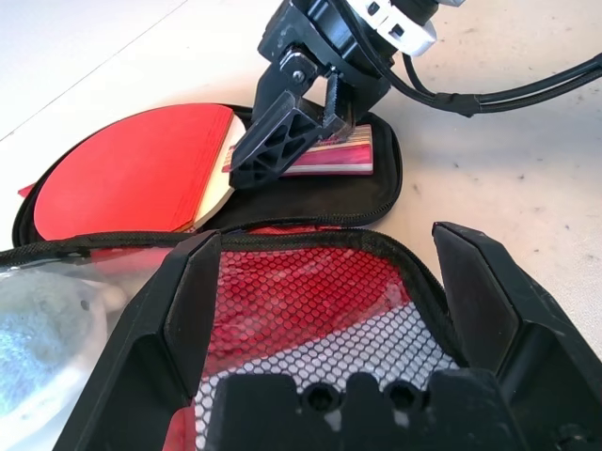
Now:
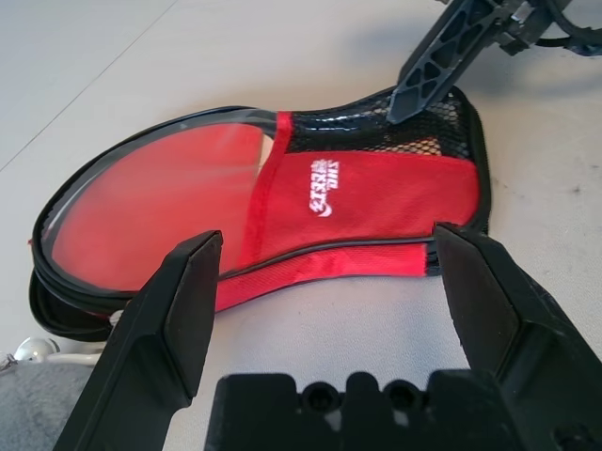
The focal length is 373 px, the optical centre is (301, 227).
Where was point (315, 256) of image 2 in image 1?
moved
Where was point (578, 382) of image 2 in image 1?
on the gripper
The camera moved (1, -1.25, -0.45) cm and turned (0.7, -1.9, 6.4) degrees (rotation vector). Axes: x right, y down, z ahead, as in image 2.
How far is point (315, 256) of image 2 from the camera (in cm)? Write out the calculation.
Match in image 1: it moved, so can't triangulate
Depth by eye ≈ 18.1 cm
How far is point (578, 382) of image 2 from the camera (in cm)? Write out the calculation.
Match in image 1: it moves with the camera, so can't triangulate
Depth by eye ≈ 6.5 cm
